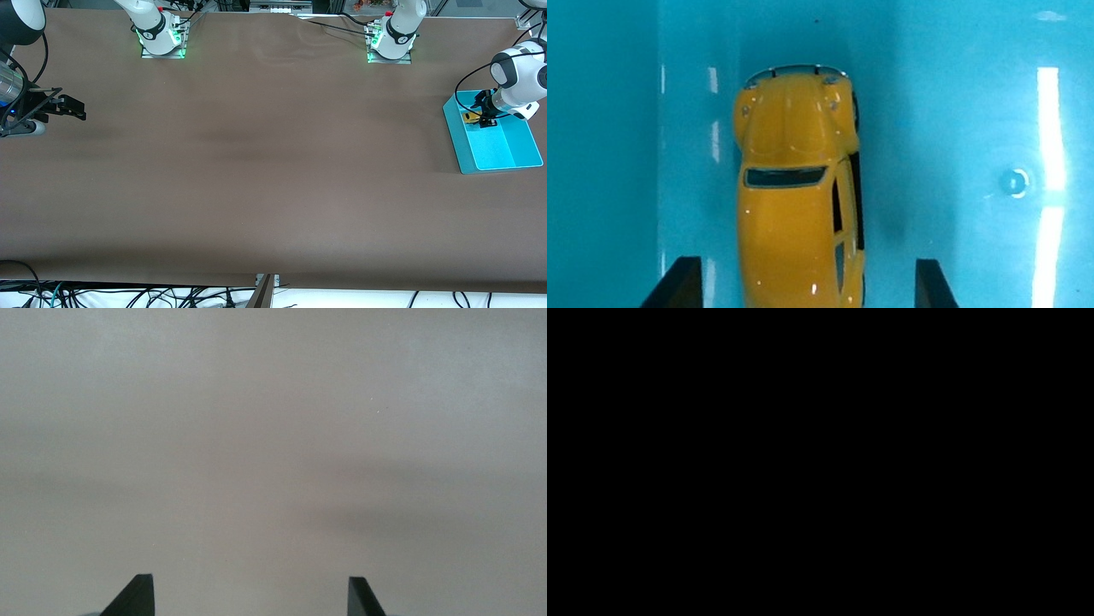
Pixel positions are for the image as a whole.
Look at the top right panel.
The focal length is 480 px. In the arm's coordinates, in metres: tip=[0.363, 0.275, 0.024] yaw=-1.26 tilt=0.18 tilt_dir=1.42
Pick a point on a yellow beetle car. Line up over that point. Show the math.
Yellow beetle car: at (799, 210)
Where the gripper would land: (808, 278)
Gap right in the image ≈ -0.002 m
Gap up in the image ≈ 0.024 m
Image right, in the arm's axes = (cos(yaw), sin(yaw)) = (cos(-1.26), sin(-1.26)) = (0.306, -0.952)
Image up, in the arm's axes = (-sin(yaw), cos(yaw)) = (0.952, 0.306)
Move = gap right · image right + gap up · image up = -0.002 · (0.306, -0.952) + 0.024 · (0.952, 0.306) = (0.022, 0.009) m
New position = tip + move = (0.363, 0.275) + (0.022, 0.009) = (0.385, 0.284) m
Distance to move = √(0.022² + 0.009²) = 0.024 m
Lined up already (within 0.02 m)? 0.024 ≥ 0.02, so no
